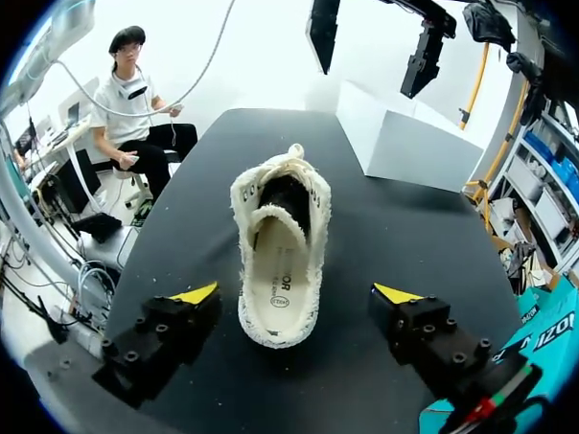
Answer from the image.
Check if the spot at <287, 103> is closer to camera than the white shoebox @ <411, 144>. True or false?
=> False.
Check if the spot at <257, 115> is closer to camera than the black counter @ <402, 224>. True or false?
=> False.
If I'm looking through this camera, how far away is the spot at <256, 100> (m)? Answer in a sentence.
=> The camera is separated from the spot at <256, 100> by 1.284 metres.
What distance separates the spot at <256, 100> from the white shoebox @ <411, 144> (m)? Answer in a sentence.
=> The direct distance between the spot at <256, 100> and the white shoebox @ <411, 144> works out to 1.299 metres.
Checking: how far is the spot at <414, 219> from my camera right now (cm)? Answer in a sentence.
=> Relative to the camera, the spot at <414, 219> sits at a depth of 30.0 centimetres.
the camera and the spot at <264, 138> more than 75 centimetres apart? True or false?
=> False.
